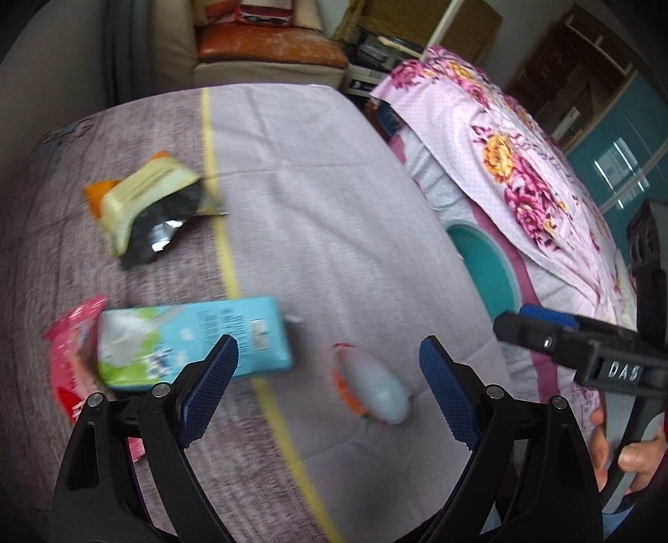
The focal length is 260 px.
The grey bedspread at [317, 201] lies at roughly 0.252 metres from the camera.
The camera's distance to the blue milk carton at [196, 338] comes out to 0.133 metres.
The distance from the camera to point [517, 181] exceeds that to the small pale capsule-shaped wrapper at [378, 393] by 0.261 metres.
The camera is separated from the yellow-and-black pouch at [155, 205] by 0.155 metres.
The estimated depth of point [162, 329] from the camera is 0.128 metres.
Point [408, 485] appears at a camera distance of 0.152 metres.
